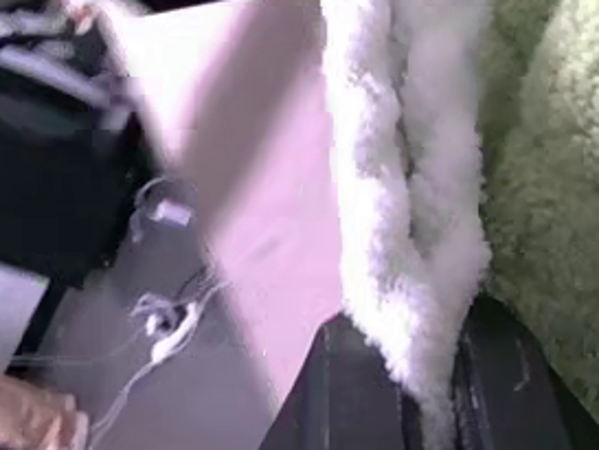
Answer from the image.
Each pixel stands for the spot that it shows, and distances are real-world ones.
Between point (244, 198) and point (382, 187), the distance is 9 in.
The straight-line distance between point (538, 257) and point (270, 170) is 8 in.
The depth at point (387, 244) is 3 in.
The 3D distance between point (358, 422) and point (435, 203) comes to 1 in.
